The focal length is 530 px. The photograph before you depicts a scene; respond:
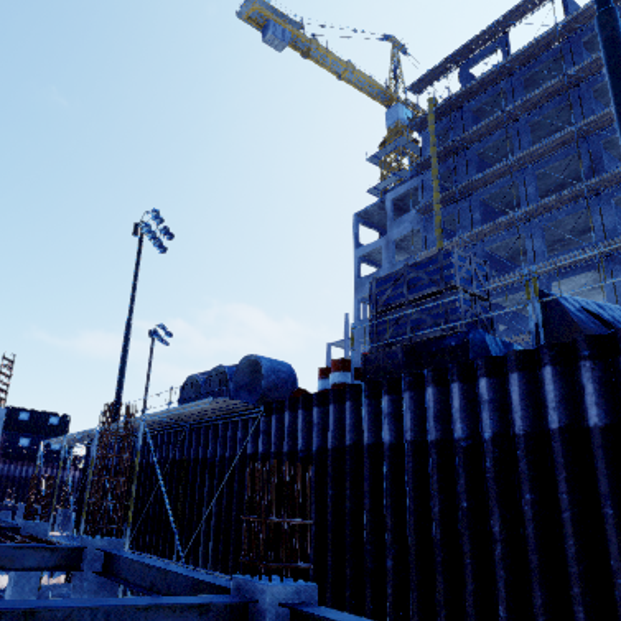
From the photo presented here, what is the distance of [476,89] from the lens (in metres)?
42.4

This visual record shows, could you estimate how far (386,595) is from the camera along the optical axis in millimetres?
9210

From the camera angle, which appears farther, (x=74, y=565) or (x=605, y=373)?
(x=74, y=565)

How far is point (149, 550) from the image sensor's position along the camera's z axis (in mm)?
15928

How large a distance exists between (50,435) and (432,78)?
4728 centimetres

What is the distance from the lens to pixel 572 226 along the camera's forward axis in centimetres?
3729

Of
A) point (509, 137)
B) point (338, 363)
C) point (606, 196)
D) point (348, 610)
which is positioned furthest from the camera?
point (509, 137)

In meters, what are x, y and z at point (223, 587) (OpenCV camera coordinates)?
(-0.95, 2.92, 5.39)

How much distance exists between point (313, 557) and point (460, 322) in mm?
5420

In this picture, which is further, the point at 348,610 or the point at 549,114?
the point at 549,114

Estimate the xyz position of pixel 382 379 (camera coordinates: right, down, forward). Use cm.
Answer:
(129, 135, 1036)

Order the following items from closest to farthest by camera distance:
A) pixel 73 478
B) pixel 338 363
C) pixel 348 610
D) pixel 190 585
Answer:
pixel 190 585 → pixel 348 610 → pixel 338 363 → pixel 73 478

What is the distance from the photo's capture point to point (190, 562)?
45.5 ft

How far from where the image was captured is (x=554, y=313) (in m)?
12.7

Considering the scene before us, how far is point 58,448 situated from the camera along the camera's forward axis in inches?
1807

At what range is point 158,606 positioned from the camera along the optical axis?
4.26 metres

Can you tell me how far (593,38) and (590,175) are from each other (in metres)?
10.5

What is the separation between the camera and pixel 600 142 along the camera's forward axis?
115ft

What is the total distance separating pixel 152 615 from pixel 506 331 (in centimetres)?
3466

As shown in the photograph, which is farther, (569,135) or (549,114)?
(549,114)

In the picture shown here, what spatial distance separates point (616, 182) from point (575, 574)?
102 ft

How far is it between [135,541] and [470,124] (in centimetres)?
3852

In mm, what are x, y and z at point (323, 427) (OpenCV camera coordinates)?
(194, 2541, 11424)
